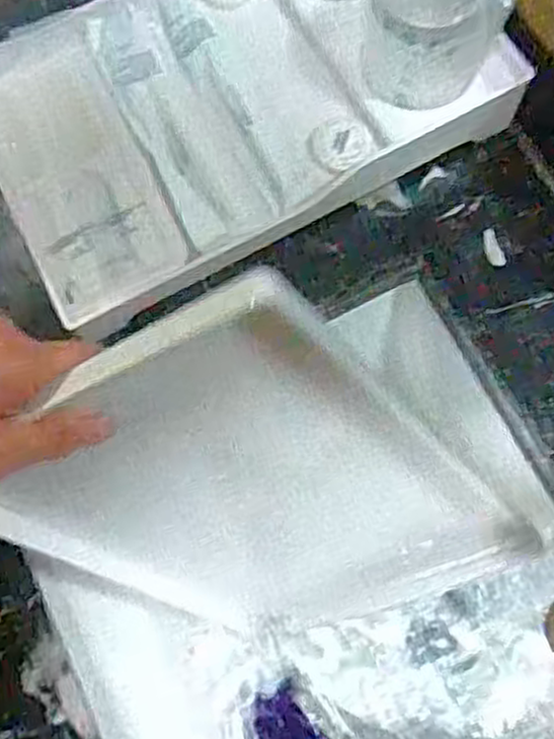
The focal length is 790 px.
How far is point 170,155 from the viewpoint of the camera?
0.520m

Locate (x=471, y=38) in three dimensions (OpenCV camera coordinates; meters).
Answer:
(0.113, -0.192, 0.445)

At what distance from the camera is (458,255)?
20.40 inches

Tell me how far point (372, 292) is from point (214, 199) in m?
0.120

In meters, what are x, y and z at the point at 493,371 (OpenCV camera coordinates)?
(0.138, 0.001, 0.503)

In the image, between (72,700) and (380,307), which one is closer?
(72,700)

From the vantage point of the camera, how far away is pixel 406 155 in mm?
489

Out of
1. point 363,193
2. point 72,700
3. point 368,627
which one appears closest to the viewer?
point 72,700

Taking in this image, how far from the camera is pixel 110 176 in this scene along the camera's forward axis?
0.521 metres

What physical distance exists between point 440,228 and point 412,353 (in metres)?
0.086

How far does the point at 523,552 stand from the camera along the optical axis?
50.5 cm

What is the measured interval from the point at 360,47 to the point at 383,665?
0.416 m

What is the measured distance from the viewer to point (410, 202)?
525 mm

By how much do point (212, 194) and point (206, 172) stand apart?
0.017m

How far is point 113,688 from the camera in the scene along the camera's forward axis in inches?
20.54

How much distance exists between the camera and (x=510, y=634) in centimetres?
53.1

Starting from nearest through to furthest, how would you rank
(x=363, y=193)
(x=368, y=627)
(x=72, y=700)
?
(x=72, y=700) < (x=363, y=193) < (x=368, y=627)

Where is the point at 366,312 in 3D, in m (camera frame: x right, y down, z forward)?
(0.059, -0.038, 0.519)

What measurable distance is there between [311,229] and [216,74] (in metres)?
0.128

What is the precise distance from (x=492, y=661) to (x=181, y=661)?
206 mm

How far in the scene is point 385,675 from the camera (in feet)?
1.848

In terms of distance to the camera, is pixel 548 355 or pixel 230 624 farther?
pixel 230 624
